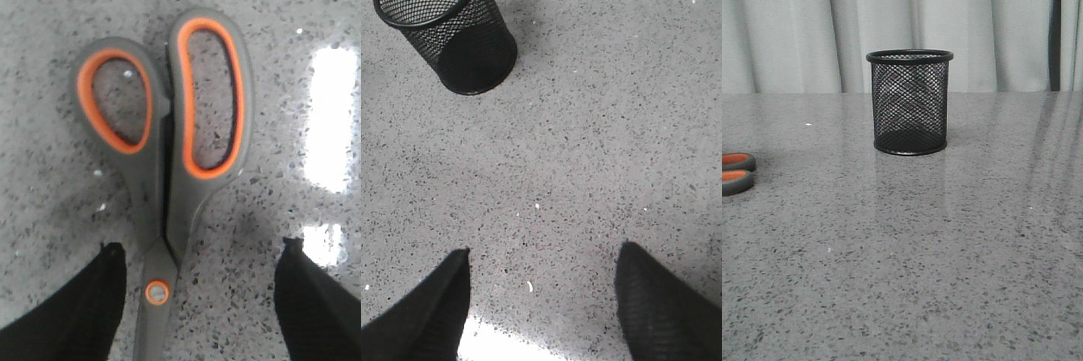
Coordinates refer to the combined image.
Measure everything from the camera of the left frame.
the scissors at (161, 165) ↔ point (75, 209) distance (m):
0.051
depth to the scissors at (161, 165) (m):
0.162
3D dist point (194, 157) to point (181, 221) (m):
0.030
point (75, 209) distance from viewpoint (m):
0.182
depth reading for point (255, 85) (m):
0.160
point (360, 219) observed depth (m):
0.162
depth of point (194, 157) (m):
0.170
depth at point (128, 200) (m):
0.178
